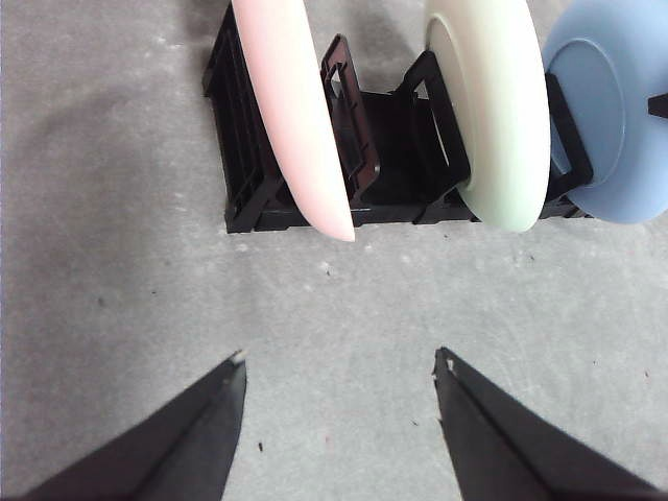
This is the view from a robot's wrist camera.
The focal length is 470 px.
Measured left/right from the fingertips, the blue plate at (606, 49) sits 189 mm to the right.
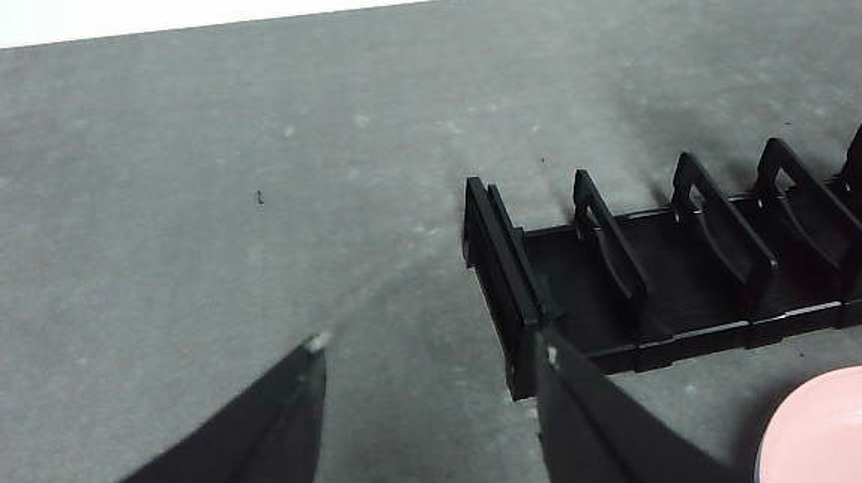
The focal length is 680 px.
Measured left/right from the fingertips, the black plate rack at (702, 273) sits 184 mm to the right.
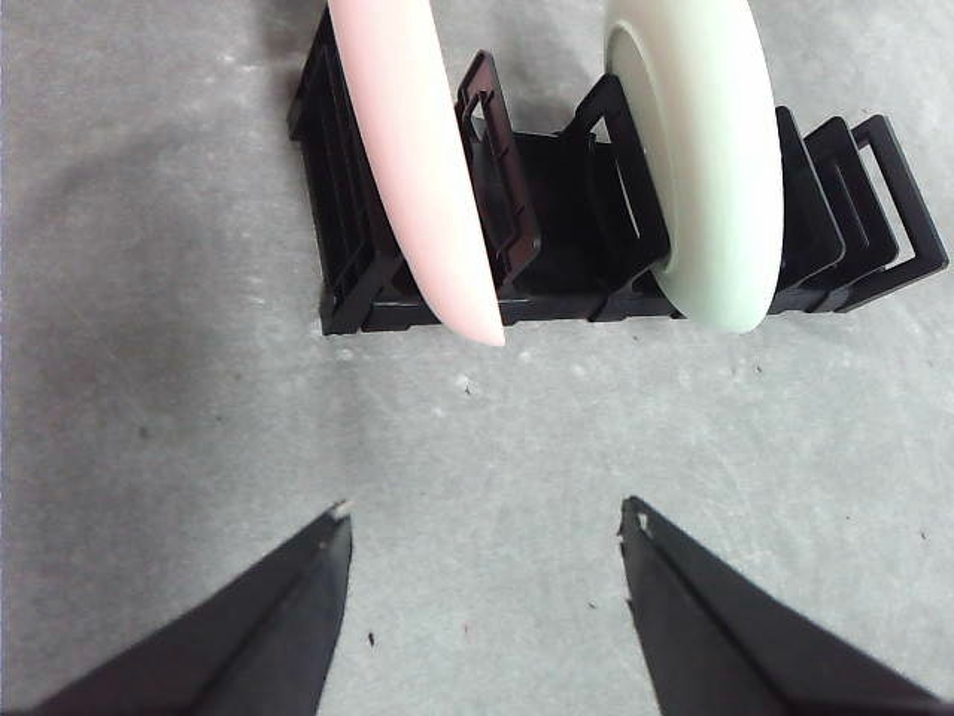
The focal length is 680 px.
Measured left/right from the fingertips, the black plate rack at (574, 252) sits 49 mm to the right.
